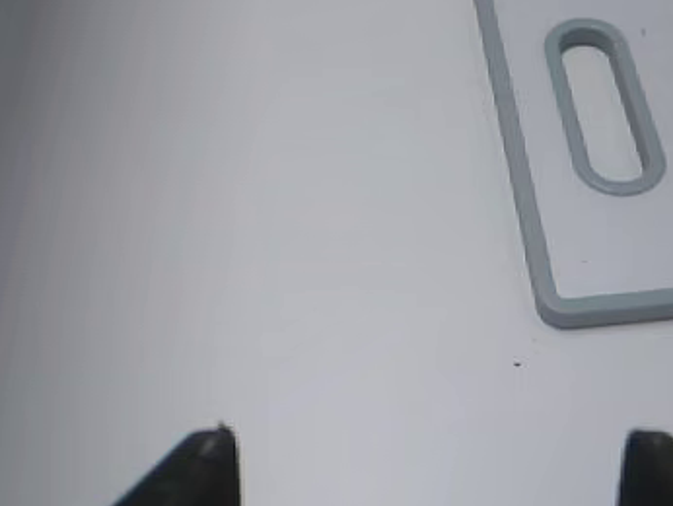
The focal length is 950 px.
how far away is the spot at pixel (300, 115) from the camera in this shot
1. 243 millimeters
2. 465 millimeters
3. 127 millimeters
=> 2
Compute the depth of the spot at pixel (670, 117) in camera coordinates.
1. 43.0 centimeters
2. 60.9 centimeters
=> 1
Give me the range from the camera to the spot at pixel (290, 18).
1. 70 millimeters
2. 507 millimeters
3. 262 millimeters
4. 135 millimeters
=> 2
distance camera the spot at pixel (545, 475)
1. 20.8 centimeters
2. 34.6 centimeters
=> 2
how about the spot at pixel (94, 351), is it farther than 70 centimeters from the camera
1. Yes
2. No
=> 2
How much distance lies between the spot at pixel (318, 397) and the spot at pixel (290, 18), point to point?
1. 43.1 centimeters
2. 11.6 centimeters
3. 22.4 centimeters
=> 3
